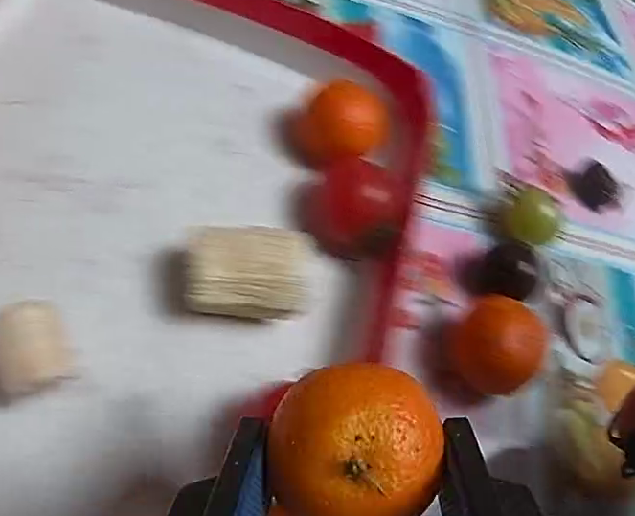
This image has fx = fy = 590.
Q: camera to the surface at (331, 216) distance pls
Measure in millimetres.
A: ~206 millimetres
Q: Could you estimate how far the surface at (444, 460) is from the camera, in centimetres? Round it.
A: ~10 centimetres
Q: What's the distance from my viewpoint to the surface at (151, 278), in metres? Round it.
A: ~0.19 metres
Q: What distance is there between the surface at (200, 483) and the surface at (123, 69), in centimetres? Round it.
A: ~19 centimetres
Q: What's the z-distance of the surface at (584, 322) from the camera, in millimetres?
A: ~242 millimetres
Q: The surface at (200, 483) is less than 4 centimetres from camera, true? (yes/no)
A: No
